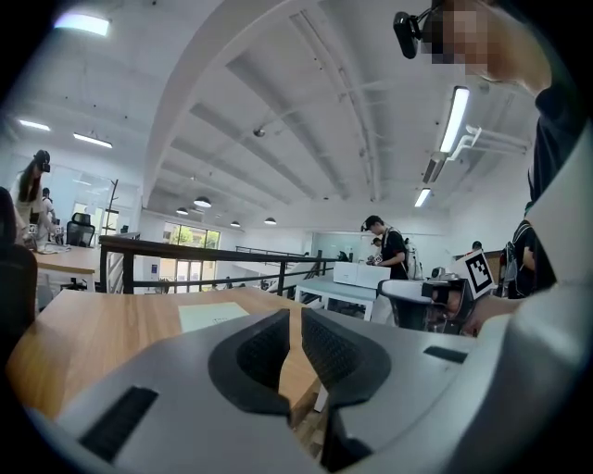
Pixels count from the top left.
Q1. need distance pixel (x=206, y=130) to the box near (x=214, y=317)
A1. 4.23 meters

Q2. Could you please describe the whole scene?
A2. A gripper with dark, textured jaws is held over a wooden table that has a pale sheet lying on it. Beyond a dark railing is a bright, white-walled room with a beamed ceiling and long lights, where several people are standing near tables. Some of them wear devices on their heads, and one person with a blurred face leans in at the upper right.

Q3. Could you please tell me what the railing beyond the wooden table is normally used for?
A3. A railing is normally used to keep people from falling over an edge.

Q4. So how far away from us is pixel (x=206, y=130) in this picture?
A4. 2.65 meters

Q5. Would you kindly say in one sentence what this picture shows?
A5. It shows a wide-angle view past a gripper's jaws into a bright indoor workspace with tables, a railing and several people.

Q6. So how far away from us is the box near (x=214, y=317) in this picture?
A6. 0.43 meters

